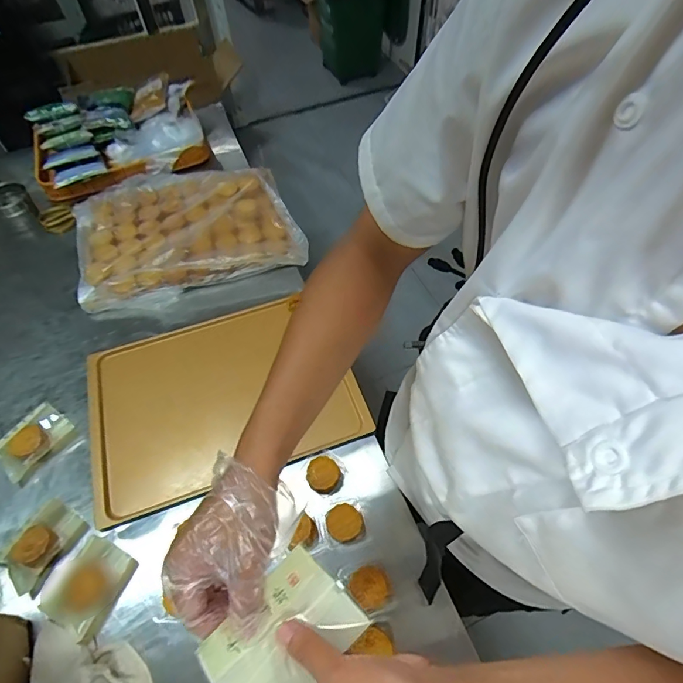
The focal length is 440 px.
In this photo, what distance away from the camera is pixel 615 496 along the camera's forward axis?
0.575 ft

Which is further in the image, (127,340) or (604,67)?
(127,340)

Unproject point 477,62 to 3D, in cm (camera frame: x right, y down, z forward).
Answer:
(7.5, -15.4, 24.5)

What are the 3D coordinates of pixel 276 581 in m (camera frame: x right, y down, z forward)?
(-0.054, 0.197, 0.363)

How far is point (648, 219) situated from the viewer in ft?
0.627

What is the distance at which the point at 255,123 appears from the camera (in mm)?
2562

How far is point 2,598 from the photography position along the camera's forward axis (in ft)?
1.977

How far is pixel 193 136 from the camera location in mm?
1076

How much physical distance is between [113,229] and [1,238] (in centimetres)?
26.2

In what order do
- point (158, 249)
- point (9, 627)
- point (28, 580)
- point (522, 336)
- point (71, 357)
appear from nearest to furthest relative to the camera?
point (522, 336) → point (9, 627) → point (28, 580) → point (71, 357) → point (158, 249)

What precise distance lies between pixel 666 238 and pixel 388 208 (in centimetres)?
21.5

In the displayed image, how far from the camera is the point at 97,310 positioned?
0.854 meters

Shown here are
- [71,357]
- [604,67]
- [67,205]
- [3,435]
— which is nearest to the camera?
[604,67]

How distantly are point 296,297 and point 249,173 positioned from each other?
371 mm

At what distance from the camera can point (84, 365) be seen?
31.55 inches

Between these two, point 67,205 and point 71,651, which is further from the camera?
point 67,205

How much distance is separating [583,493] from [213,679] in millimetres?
290

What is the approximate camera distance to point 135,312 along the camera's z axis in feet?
2.794

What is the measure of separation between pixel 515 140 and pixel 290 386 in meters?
0.242

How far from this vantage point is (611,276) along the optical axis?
0.212 m

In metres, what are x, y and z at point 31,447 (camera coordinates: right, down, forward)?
(-0.483, 0.165, 0.692)

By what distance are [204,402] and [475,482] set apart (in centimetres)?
55.2

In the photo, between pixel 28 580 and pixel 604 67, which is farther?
pixel 28 580
